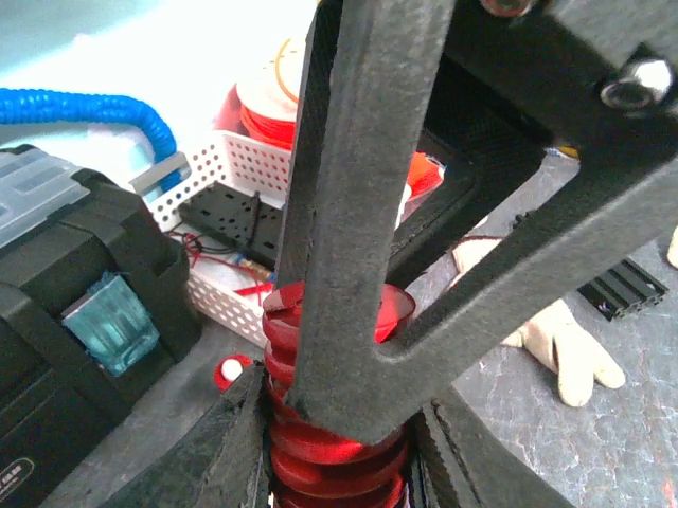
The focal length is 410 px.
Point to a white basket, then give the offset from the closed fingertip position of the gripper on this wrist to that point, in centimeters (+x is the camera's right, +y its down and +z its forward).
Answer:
(228, 212), offset (-15.2, -9.4, 43.8)

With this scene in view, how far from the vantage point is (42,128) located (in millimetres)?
411

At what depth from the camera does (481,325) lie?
63 millimetres

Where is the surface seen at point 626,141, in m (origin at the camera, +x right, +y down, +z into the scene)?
(0.043, -0.018, 0.062)

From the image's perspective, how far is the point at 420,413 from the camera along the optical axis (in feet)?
0.242

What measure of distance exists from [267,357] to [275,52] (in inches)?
27.13

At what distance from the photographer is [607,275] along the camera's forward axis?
0.417 meters

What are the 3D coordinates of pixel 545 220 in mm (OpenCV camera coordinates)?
(31, -6, 64)

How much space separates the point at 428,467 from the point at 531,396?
0.326 metres

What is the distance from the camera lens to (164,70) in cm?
51.3

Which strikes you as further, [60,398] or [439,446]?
[60,398]

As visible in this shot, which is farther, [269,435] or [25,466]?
[25,466]

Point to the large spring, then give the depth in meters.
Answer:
(335, 450), 0.075 meters

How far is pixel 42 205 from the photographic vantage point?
0.928 ft

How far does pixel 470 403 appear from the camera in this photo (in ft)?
1.158

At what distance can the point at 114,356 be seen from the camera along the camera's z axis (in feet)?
1.027

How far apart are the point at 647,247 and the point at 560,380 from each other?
0.235 meters

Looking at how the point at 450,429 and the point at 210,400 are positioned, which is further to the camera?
the point at 210,400

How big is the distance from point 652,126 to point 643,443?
0.359 meters
